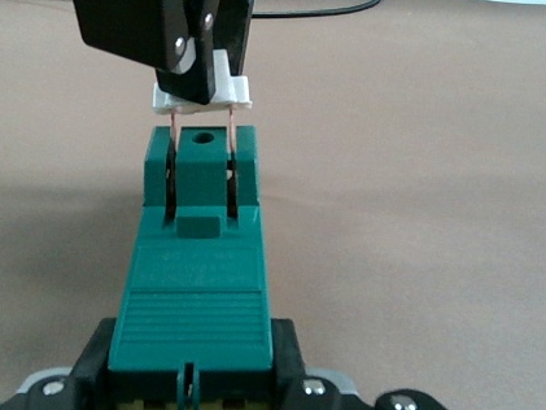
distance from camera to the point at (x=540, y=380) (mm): 169
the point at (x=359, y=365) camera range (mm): 169
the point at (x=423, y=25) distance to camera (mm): 491
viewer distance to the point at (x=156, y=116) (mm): 307
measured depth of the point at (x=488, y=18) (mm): 521
